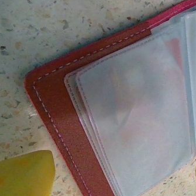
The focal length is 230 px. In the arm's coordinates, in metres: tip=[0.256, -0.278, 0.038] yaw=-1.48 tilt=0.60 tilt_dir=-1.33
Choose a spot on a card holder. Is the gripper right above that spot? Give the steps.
Card holder: at (57, 114)
Where the gripper would land: (102, 139)
Error right in the picture: about -0.018 m
Error up in the picture: about 0.019 m
Picture right, in the arm's axes = (cos(yaw), sin(yaw)) = (cos(-1.48), sin(-1.48)) = (0.091, -0.996)
Picture up, in the arm's axes = (-sin(yaw), cos(yaw)) = (0.996, 0.091)
Move = error right * picture right + error up * picture up = -0.018 * (0.091, -0.996) + 0.019 * (0.996, 0.091) = (0.017, 0.020) m
Target = tip + move = (0.256, -0.278) + (0.017, 0.020) = (0.273, -0.258) m
Length of the move = sqrt(0.017^2 + 0.020^2) = 0.026 m
Lined up (within 0.02 m)? 0.026 >= 0.02, so no
